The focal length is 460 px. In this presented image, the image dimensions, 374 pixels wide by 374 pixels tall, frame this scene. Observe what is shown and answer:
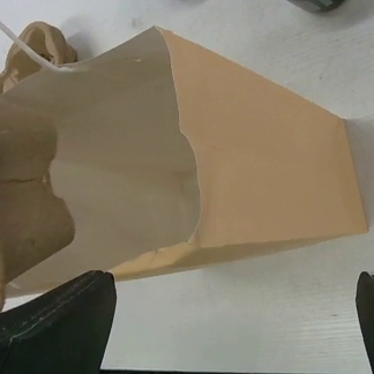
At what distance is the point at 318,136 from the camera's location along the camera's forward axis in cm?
36.2

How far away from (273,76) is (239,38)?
0.06m

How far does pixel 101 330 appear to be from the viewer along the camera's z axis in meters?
0.13

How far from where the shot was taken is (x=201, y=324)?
52.6cm

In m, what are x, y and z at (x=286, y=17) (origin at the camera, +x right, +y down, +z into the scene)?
(0.104, -0.176, 0.466)

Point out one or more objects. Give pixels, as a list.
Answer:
- brown paper bag (261, 173)

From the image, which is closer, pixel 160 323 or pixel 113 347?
pixel 160 323

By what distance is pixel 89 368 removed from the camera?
0.12 meters

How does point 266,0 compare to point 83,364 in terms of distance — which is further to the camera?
point 266,0

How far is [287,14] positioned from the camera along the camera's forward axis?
0.47 m

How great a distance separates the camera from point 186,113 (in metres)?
0.24

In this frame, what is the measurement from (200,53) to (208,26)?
292mm

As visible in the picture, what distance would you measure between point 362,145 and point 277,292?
0.17 meters

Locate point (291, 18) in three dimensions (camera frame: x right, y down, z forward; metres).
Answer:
(0.108, -0.174, 0.463)

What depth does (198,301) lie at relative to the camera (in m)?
0.53

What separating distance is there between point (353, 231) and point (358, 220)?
18mm

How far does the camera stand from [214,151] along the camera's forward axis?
0.833ft

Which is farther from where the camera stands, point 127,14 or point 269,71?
point 127,14
